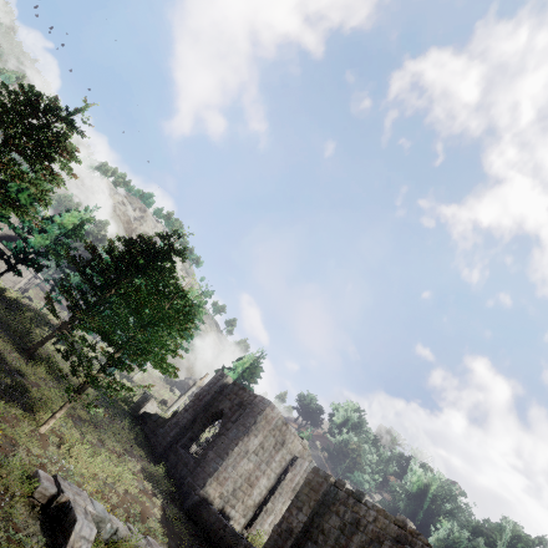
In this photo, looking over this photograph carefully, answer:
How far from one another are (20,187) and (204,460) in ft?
80.7

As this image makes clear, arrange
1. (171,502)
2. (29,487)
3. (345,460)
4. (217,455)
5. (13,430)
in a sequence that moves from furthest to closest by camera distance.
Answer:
(345,460), (217,455), (171,502), (13,430), (29,487)

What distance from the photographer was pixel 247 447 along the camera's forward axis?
23200 mm

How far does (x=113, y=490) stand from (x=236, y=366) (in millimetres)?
25899

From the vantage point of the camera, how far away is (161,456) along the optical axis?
82.9ft

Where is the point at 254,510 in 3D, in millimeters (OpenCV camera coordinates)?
(-966, 14319, 24699)

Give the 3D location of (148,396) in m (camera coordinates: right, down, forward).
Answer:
(-8.67, 8.80, 30.04)

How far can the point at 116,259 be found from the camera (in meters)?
25.2

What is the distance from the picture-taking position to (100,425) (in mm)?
21932

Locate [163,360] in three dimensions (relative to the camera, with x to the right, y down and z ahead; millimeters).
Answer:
(-4674, 3815, 18341)

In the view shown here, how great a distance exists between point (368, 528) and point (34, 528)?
1210 centimetres

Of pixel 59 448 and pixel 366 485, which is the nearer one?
pixel 59 448

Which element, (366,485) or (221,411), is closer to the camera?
(221,411)

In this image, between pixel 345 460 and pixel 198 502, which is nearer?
pixel 198 502

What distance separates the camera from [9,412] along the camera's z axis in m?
15.7

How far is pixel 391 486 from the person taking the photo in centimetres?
7184

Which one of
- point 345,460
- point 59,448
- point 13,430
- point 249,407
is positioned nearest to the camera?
point 13,430

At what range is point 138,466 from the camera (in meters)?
20.9

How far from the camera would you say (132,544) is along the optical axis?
13.5 metres

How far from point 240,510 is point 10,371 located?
47.1 ft

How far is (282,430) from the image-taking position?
25252mm

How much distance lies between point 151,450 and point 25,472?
14.4m

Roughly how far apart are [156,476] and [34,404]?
721cm
